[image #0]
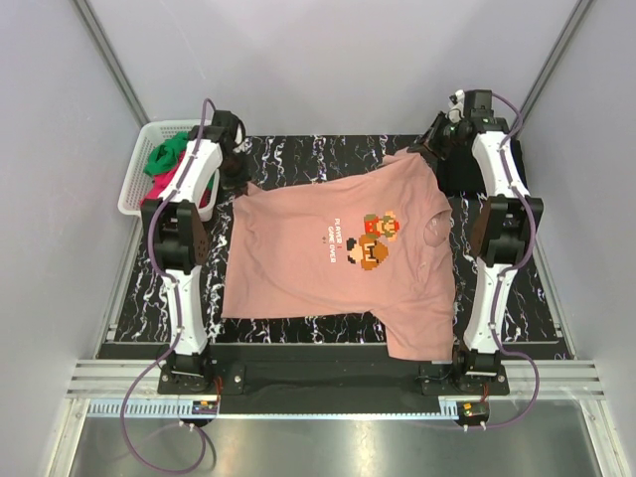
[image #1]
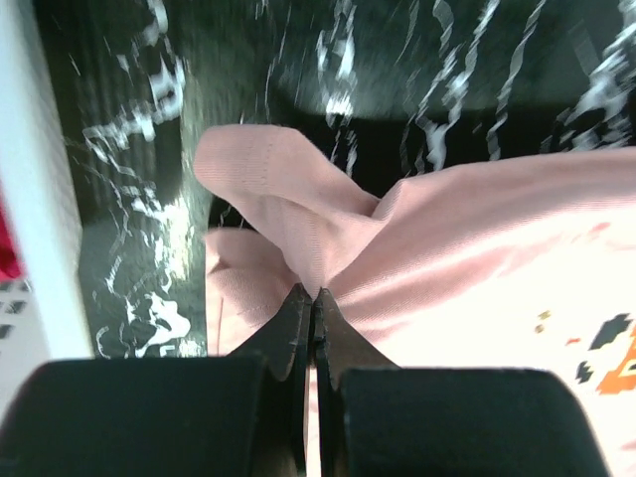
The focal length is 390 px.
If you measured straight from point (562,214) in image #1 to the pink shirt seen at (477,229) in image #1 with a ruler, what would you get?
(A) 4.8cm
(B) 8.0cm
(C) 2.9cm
A
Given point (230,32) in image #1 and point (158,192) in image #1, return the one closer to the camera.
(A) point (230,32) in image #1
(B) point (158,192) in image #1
A
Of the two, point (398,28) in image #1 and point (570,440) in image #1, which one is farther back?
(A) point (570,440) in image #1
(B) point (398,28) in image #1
B
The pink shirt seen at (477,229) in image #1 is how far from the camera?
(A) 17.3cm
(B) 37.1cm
A
